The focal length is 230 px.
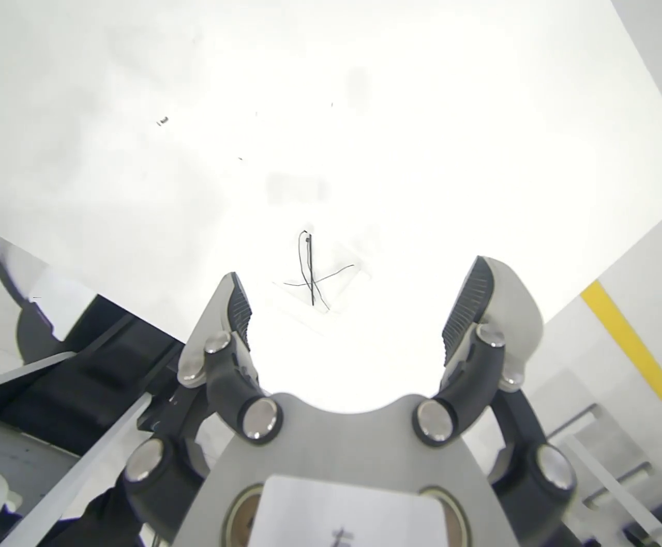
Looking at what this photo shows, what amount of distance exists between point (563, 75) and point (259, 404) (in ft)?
1.27

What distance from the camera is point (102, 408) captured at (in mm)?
521

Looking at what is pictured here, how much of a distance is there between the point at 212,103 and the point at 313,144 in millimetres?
105

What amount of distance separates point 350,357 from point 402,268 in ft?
0.48

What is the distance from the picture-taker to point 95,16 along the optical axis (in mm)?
204

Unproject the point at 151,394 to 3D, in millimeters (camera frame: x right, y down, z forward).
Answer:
(-545, 379, 628)

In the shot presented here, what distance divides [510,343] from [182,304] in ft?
1.10

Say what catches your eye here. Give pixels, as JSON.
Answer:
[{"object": "zip ties", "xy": [309, 276]}]

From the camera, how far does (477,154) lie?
10.24 inches

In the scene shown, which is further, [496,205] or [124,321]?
[124,321]

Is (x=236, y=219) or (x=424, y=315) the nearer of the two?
(x=236, y=219)

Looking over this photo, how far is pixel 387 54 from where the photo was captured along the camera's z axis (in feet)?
0.75

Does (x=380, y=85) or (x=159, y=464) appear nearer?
(x=159, y=464)

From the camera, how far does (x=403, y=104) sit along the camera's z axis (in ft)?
0.79

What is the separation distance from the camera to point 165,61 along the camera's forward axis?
0.22 m

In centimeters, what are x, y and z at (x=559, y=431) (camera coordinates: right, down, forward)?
(121.5, 102.4, 134.2)

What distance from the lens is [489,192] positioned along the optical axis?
27.3 cm

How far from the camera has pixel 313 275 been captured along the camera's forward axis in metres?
0.29
